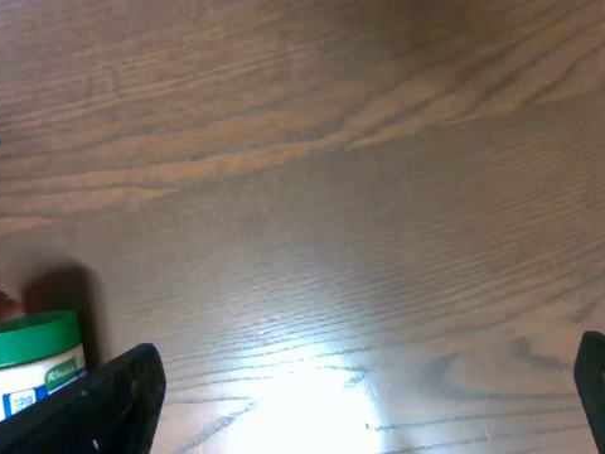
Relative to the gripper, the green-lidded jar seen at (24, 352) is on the left.
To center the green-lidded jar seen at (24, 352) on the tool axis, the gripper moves 23 cm left and 12 cm down.
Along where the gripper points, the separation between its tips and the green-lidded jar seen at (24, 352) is 14 cm.
